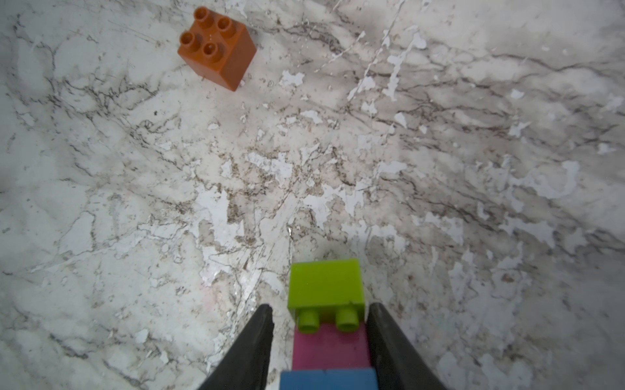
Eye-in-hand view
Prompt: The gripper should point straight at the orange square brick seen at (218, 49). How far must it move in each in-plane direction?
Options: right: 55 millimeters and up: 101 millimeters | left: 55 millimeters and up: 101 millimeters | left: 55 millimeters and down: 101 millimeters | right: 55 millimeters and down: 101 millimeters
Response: left: 55 millimeters and up: 101 millimeters

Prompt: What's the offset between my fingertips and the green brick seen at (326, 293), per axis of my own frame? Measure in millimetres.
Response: right: 4 millimeters, up: 16 millimeters and back: 1 millimeter

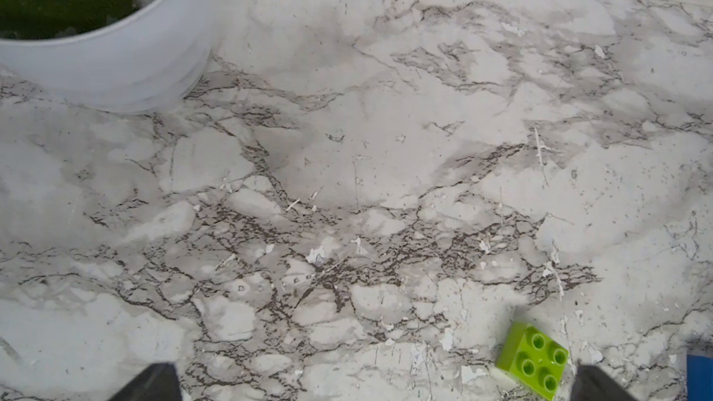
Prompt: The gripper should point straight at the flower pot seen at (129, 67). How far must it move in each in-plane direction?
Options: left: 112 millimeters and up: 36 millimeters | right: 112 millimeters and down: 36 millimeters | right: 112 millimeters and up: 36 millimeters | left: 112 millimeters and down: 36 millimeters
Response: left: 112 millimeters and up: 36 millimeters

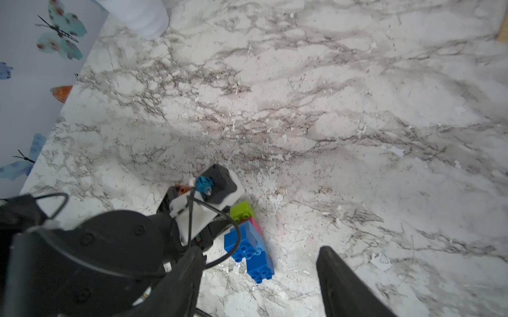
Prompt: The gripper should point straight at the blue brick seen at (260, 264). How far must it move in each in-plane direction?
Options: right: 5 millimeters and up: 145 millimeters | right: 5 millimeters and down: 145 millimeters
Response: right: 5 millimeters and down: 145 millimeters

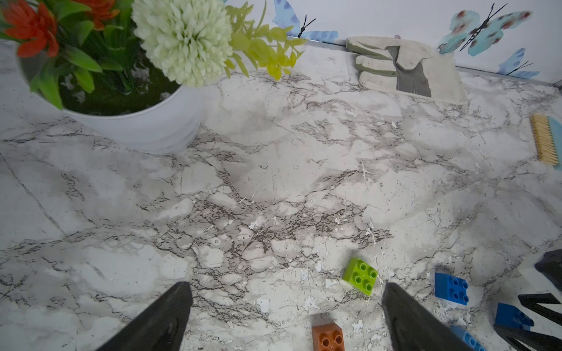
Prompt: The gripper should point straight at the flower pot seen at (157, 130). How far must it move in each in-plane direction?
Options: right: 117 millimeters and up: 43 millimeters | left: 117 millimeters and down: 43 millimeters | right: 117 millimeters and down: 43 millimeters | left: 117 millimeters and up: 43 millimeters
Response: left: 117 millimeters and up: 43 millimeters

